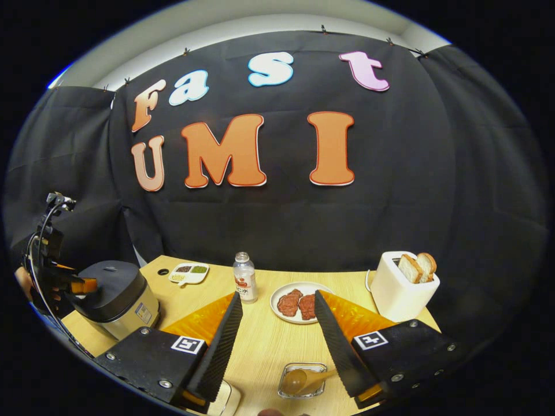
1. Compare the depth of the surface at (392,176) and the drink bottle at (244,279). Which is farther?
(1) the surface at (392,176)
(2) the drink bottle at (244,279)
1
2. the surface at (402,179) vs the white toaster at (398,292), which is further away
(1) the white toaster at (398,292)
(2) the surface at (402,179)
2
3. Could you figure out which of the surface at (381,148) and the surface at (213,153) is farther away?
(1) the surface at (213,153)
(2) the surface at (381,148)
1
4. From where this photo was taken, how far away is the surface at (285,117)?
(1) 609 millimeters
(2) 342 millimeters
(3) 1083 millimeters
1
5. How far off is the surface at (195,149) from whoever took this picture?
(1) 1356 millimeters
(2) 675 millimeters
2
6. need distance the surface at (392,176) to the surface at (402,179)
(1) 43 millimeters
(2) 92 millimeters
(3) 197 millimeters
(4) 20 millimeters
1
7. Distance of the surface at (330,285) from the lens?
(1) 966 millimeters
(2) 1566 millimeters
(3) 2539 millimeters
(4) 595 millimeters
4
